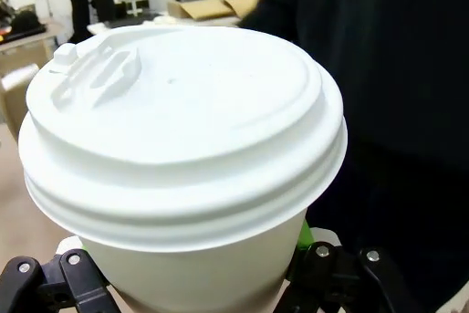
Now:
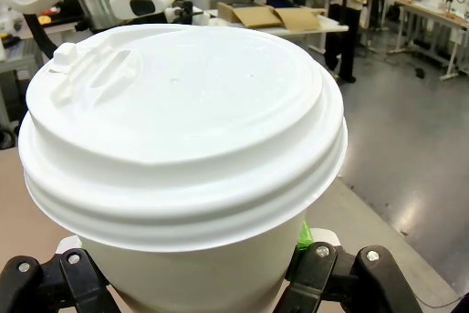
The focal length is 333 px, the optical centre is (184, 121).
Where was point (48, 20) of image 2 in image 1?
[0, 38]
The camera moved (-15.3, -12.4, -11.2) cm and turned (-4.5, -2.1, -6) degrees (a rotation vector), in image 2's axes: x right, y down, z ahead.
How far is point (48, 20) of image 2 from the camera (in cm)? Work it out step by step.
In image 1: (0, 38)
Lens distortion: too large to triangulate
Depth by eye ~ 183.0 cm
